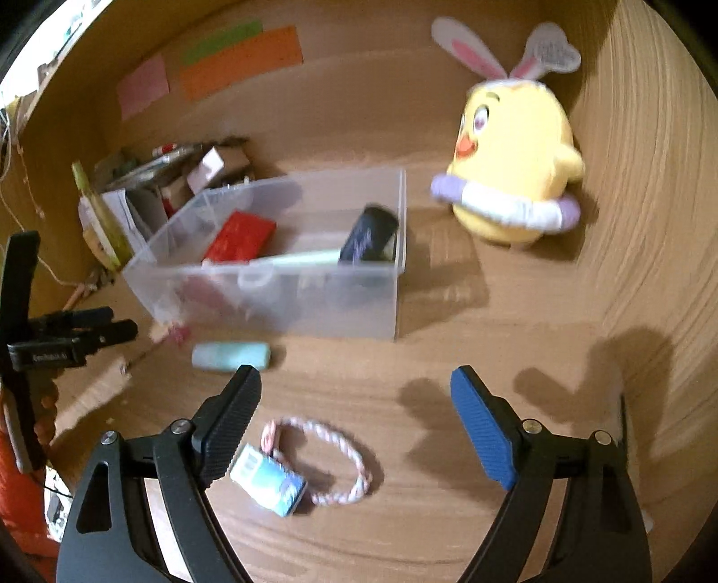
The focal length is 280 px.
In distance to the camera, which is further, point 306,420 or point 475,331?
point 475,331

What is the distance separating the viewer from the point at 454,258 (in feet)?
0.88

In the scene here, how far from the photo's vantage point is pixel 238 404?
0.09m

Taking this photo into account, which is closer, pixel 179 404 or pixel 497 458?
pixel 497 458

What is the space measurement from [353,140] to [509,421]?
1.235ft

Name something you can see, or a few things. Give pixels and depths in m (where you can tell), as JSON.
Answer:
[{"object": "clear plastic bin", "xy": [278, 296]}, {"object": "pink-white rope bracelet", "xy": [332, 462]}, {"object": "yellow chick plush", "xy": [511, 157], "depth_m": 0.184}, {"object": "dark tube", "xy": [367, 233], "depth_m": 0.174}, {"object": "mint-green tube", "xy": [231, 355], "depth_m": 0.201}]

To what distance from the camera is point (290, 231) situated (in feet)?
1.10

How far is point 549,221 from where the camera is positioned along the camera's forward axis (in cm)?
17.6

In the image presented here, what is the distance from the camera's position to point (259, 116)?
12.91 inches

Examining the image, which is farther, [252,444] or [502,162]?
[502,162]

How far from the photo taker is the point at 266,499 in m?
0.12

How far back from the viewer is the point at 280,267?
0.546 ft

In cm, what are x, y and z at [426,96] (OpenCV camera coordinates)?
(9.3, -25.7, 27.7)

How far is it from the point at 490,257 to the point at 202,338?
29.7cm

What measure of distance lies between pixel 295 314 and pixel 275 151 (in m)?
0.29

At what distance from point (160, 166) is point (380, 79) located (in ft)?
1.03

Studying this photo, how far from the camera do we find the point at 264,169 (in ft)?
1.28

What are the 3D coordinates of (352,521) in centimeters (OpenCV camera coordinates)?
(-0.1, 12.7, 11.9)
